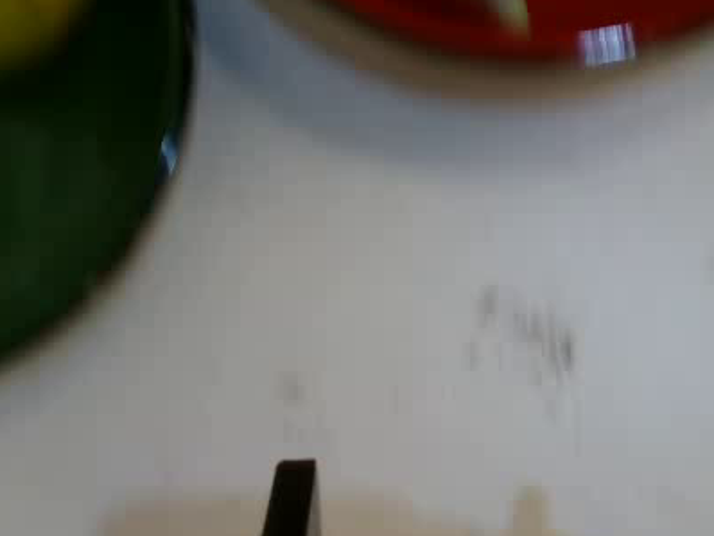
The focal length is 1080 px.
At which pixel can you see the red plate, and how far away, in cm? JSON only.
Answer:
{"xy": [375, 15], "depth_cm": 33.2}

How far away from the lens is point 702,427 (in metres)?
0.350

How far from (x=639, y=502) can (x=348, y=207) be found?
0.135 m

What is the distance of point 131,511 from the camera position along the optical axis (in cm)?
35.5

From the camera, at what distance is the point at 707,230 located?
0.358 metres

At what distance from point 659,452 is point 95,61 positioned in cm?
22.9

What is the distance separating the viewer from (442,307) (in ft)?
1.178

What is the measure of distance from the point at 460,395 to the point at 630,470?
0.059 m

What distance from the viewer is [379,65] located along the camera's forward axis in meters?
0.373

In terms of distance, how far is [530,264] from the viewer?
359 millimetres

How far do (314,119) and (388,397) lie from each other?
0.098m

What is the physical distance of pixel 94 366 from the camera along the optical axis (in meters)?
0.363

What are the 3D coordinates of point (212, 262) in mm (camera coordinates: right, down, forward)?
(-49, -2, 366)

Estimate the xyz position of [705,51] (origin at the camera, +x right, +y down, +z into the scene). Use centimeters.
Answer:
(11.6, -7.2, 36.7)

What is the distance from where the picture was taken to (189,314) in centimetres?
36.4
